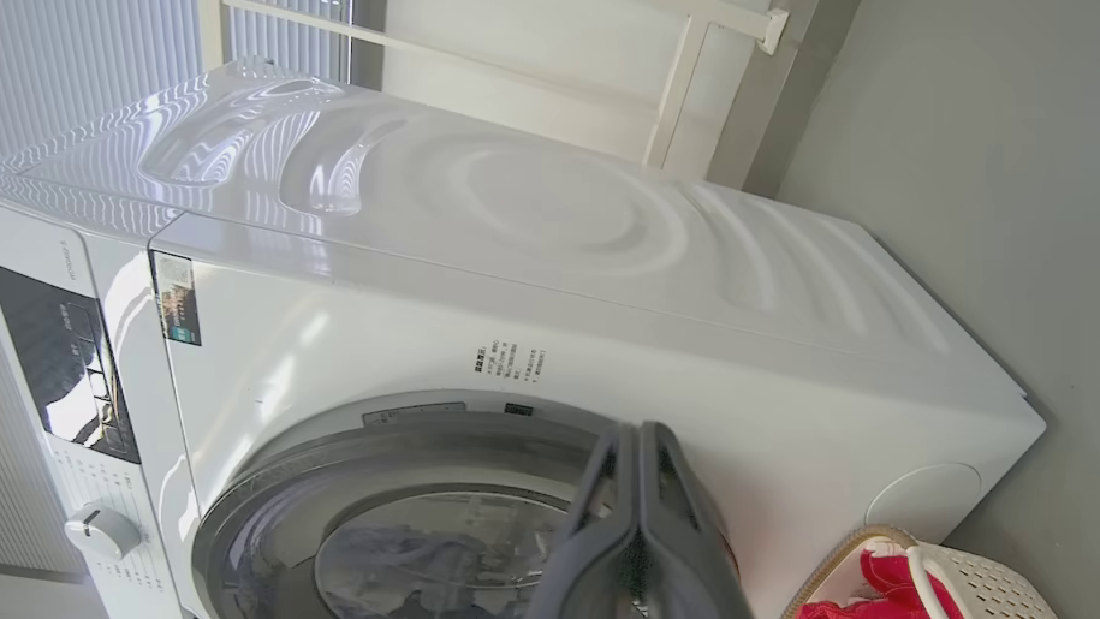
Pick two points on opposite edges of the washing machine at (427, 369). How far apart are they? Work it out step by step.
Real span ≈ 98.3 cm
Edge pixels: (56, 491), (860, 229)
Span in pixels = √((860 - 56)² + (491 - 229)²) = 846 px
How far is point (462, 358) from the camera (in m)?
0.449
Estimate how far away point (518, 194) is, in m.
0.628
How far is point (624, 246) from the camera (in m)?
0.587
